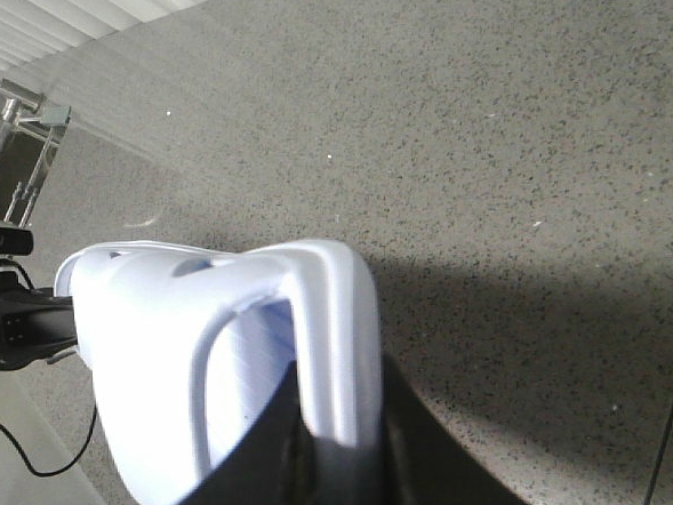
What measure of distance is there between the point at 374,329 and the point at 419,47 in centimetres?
43.3

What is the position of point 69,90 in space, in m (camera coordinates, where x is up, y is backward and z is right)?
(0.344, -1.197, -0.568)

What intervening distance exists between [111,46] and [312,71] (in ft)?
2.276

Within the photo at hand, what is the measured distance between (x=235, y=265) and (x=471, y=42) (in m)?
0.373

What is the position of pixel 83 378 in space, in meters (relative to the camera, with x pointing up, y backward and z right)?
(-0.157, -0.702, -0.313)

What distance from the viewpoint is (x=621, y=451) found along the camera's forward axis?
0.278 metres

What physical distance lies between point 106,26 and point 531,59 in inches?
37.83

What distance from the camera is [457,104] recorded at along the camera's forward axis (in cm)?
43.0

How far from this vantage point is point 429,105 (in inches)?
17.75

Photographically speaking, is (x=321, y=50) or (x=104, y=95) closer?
(x=321, y=50)

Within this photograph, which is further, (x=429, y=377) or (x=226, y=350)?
(x=429, y=377)

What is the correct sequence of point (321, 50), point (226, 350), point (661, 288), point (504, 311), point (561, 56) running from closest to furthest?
point (226, 350) → point (661, 288) → point (504, 311) → point (561, 56) → point (321, 50)

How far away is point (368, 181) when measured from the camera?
1.539ft

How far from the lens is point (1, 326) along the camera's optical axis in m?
0.401

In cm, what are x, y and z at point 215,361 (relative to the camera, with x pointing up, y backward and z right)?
(-3.3, -17.0, -3.7)

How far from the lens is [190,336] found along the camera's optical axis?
144mm

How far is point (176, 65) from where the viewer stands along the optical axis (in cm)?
83.7

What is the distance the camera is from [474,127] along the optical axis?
0.411 m

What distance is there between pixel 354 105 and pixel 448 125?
11.6 centimetres

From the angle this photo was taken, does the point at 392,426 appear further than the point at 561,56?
No

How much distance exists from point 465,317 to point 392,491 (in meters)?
0.293

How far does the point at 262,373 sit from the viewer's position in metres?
0.165

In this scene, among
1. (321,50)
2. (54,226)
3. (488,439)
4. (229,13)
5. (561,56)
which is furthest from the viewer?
(54,226)
